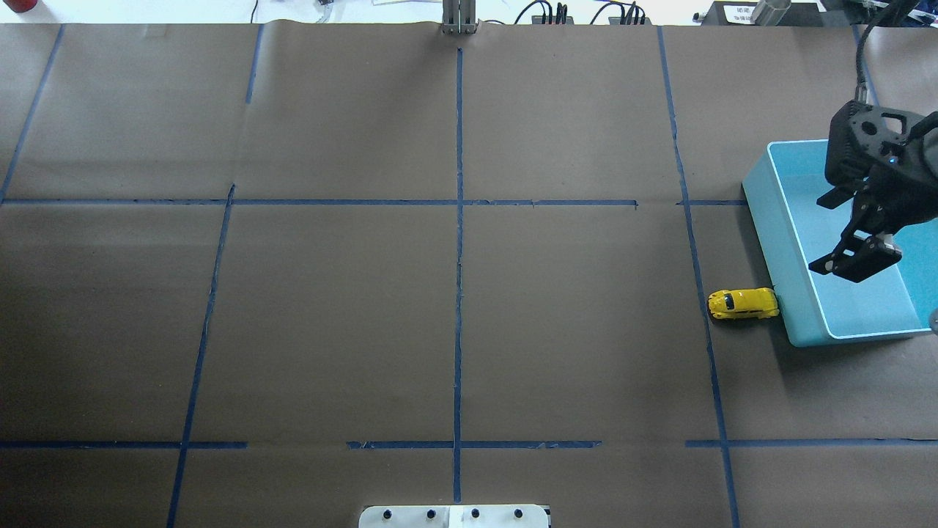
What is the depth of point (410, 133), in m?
0.946
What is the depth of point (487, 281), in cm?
84.9
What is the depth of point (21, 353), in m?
0.792
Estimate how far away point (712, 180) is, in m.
0.919
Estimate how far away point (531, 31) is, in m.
1.035
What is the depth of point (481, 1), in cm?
118.9
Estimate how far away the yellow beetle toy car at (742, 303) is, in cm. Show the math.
Edge pixels: (708, 305), (777, 301)
Real size ≈ 10.5 cm
Apparent size = √((777 − 708)² + (305 − 301)²) = 69 px
Focal length ≈ 510 px
Distance = focal length × real size ÷ apparent size = 510 × 10.5 ÷ 69 = 77.6 cm
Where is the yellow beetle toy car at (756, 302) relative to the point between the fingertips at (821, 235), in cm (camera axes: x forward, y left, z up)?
18.1, -2.3, -9.5
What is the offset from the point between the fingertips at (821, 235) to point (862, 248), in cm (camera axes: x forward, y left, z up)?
-9.9, 2.6, -2.0
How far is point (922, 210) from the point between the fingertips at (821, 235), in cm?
14.2
